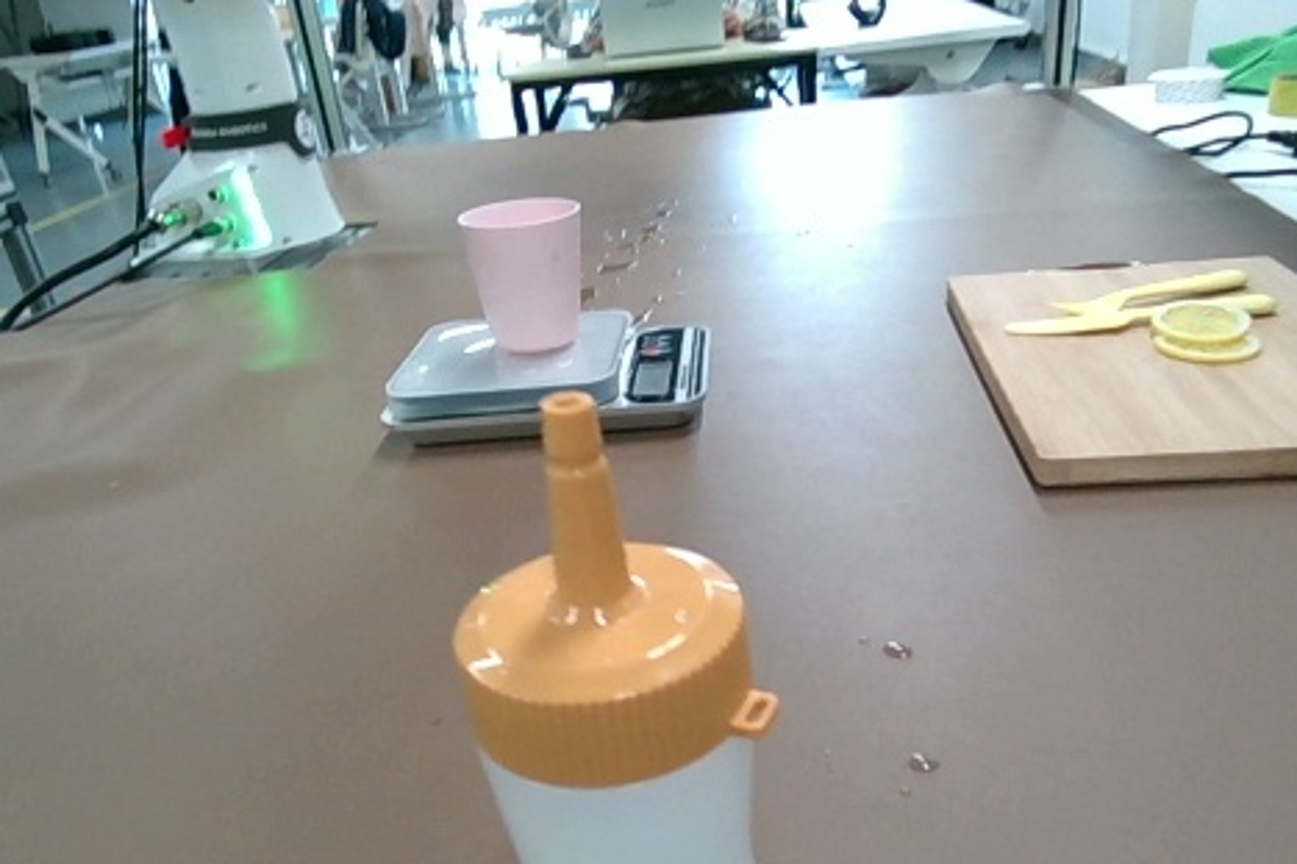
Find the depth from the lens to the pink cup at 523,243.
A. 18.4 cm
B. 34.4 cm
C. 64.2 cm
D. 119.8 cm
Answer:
C
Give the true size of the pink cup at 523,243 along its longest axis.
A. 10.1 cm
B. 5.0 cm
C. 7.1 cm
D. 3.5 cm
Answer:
A
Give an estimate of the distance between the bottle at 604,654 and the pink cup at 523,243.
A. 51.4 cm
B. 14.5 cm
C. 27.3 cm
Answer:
A
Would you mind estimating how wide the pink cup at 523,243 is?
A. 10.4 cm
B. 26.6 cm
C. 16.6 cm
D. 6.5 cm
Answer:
D
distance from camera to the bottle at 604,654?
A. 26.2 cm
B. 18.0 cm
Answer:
B
